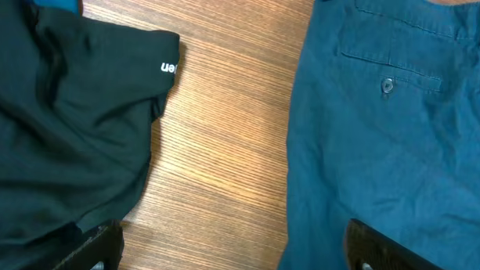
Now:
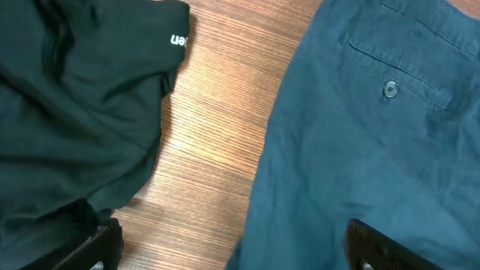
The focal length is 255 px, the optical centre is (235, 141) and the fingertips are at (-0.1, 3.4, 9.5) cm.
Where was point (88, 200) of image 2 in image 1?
[77, 224]
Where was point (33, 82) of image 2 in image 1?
[26, 108]
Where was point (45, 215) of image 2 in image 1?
[33, 240]
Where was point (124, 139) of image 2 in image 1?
[114, 163]
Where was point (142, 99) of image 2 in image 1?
[133, 123]
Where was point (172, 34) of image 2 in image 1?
[162, 62]
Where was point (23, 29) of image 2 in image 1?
[18, 58]
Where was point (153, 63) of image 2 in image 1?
[144, 88]
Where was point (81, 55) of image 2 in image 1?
[73, 82]
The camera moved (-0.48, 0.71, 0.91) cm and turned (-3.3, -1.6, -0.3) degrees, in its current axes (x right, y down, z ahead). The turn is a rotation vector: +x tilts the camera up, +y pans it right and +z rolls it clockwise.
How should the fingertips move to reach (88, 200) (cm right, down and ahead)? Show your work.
In image 1: (77, 224)
Lens distortion: small
Without the rotation = (77, 224) rotated by (3.3, 1.6, 0.3) degrees = (89, 206)
Parallax in y = 206 - 200 = 6 px, too small to triangulate
Depth by eye ≈ 20.4 cm
Right of the camera ≈ -11.9 cm
Down from the camera ≈ 4.8 cm
From the fingertips = (right, down, depth) - fingertips = (-11.9, 4.8, 20.4) - (-0.1, 3.4, 9.5) = (-11.8, 1.4, 10.9) cm
Would the fingertips close on that exact spot? no
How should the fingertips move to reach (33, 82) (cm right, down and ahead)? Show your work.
In image 1: (26, 108)
Lens distortion: small
Without the rotation = (26, 108) rotated by (3.3, 1.6, 0.3) degrees = (36, 93)
Parallax in y = 93 - 82 = 11 px
Pixels from centre = 93 - 141 = -48 px
Depth = (focal length * move down - pixels from centre * move ahead) / parallax = (255 * 0.71 - (-48) * 0.91) / 11 = (181.05 - (-43.68)) / 11 = 224.73 / 11 = 20.4 cm
Right of the camera ≈ -16.4 cm
Down from the camera ≈ -4.8 cm
From the fingertips = (right, down, depth) - fingertips = (-16.4, -4.8, 20.4) - (-0.1, 3.4, 9.5) = (-16.3, -8.2, 10.9) cm
Would the fingertips close on that exact spot? no
